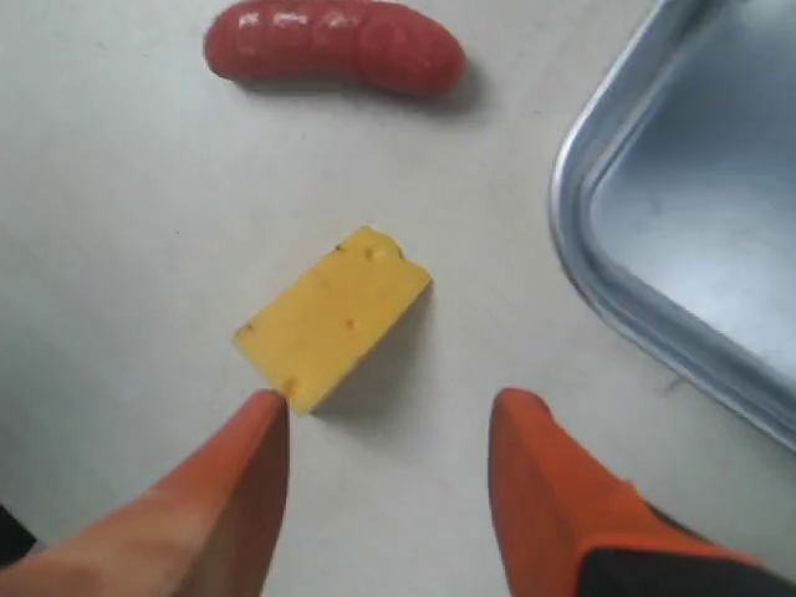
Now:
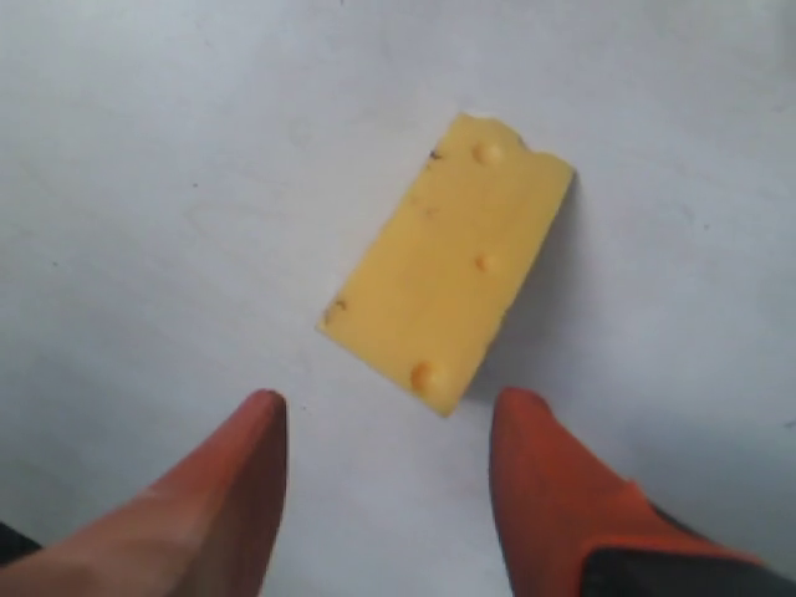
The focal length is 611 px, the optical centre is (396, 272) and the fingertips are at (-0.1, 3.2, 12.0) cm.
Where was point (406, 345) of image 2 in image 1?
[286, 364]
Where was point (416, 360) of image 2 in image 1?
[290, 375]
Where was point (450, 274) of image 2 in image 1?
[327, 325]
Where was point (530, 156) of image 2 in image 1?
[404, 262]
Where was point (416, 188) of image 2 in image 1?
[319, 266]
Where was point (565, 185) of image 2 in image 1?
[422, 286]
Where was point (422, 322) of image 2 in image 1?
[299, 350]
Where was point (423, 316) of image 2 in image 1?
[301, 347]
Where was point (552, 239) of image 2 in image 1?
[410, 322]
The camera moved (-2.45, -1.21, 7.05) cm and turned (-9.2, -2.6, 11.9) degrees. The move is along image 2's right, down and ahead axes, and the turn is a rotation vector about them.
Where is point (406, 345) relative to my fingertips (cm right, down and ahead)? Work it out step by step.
Same point in image 1: (286, 364)
Lens distortion: small
Without the rotation = (286, 364) rotated by (9.2, 2.6, -11.9) degrees = (326, 283)
Shift in x = 326 - 406 = -80 px
Pixels from centre = 326 - 396 = -70 px
Depth = (focal length * move right - pixels from centre * move ahead) / shift = (611 * (-2.45) - (-70) * 7.05) / (-80) = (-1496.95 - (-493.5)) / (-80) = -1003.45 / (-80) = 12.5 cm
Right of the camera = (x - centre x) * depth / focal length = (406 - 396) * 12.5 / 611 = 0.2 cm
Down from the camera = (y - centre y) * depth / focal length = (345 - 272) * 12.5 / 611 = 1.5 cm
From the fingertips = (right, down, depth) - fingertips = (0.2, 1.5, 12.5) - (-0.1, 3.2, 12.0) = (0.3, -1.7, 0.5) cm
If I closed now, would that point be between the fingertips? maybe
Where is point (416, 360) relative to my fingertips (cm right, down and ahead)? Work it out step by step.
Same point in image 1: (290, 375)
Lens distortion: small
Without the rotation = (290, 375) rotated by (9.2, 2.6, -11.9) degrees = (333, 293)
Shift in x = 333 - 416 = -83 px
Pixels from centre = 333 - 396 = -63 px
Depth = (focal length * move right - pixels from centre * move ahead) / shift = (611 * (-2.45) - (-63) * 7.05) / (-83) = (-1496.95 - (-444.15)) / (-83) = -1052.8 / (-83) = 12.7 cm
Right of the camera = (x - centre x) * depth / focal length = (416 - 396) * 12.7 / 611 = 0.4 cm
Down from the camera = (y - centre y) * depth / focal length = (360 - 272) * 12.7 / 611 = 1.8 cm
From the fingertips = (right, down, depth) - fingertips = (0.4, 1.8, 12.7) - (-0.1, 3.2, 12.0) = (0.5, -1.4, 0.7) cm
If I closed now, would that point be between the fingertips? maybe
